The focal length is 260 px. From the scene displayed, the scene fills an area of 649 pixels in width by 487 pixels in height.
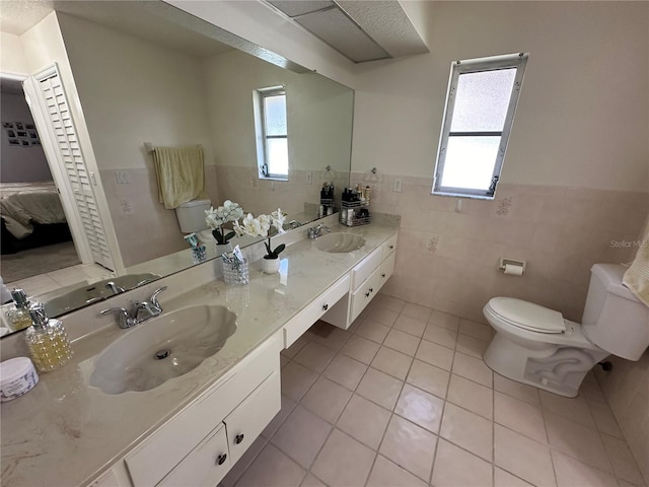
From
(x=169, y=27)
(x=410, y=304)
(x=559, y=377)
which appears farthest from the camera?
(x=410, y=304)

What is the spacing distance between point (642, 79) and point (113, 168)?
2.59 meters

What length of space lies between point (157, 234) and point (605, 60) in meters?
2.51

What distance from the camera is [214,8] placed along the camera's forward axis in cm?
104

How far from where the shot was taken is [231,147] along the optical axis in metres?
1.31

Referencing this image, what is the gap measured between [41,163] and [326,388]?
1663 millimetres

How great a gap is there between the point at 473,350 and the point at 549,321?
1.80 feet

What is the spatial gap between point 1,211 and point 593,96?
106 inches

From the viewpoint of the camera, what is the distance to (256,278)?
137 cm

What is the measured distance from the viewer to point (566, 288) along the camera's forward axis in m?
1.86

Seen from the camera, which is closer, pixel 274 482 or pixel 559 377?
pixel 274 482

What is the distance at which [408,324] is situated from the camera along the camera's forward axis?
2.22 metres

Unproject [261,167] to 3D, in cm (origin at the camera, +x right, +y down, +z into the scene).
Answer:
(-37, -44, 153)

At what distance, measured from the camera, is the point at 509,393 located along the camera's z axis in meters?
1.62

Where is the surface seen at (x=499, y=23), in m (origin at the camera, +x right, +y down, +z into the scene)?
(1.09, -1.37, 1.62)

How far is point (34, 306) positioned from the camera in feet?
2.52

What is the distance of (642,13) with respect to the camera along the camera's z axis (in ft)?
4.42

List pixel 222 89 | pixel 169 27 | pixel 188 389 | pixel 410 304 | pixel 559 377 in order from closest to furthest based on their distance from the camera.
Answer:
pixel 188 389 → pixel 169 27 → pixel 222 89 → pixel 559 377 → pixel 410 304

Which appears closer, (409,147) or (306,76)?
(306,76)

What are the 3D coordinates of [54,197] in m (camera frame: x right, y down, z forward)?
(-0.88, -0.15, 0.84)

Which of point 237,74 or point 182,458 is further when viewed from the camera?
point 237,74

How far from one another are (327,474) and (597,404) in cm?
165

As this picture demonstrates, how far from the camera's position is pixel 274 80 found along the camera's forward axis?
1.52 m
